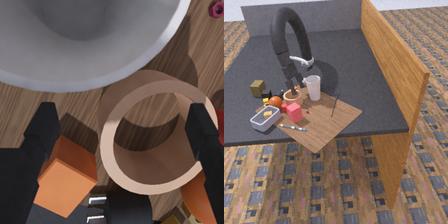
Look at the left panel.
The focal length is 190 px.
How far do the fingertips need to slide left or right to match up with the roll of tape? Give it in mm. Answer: Should be 34 mm to the right.
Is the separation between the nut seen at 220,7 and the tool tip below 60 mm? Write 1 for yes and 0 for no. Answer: 0
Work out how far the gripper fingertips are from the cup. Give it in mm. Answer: About 97 mm.
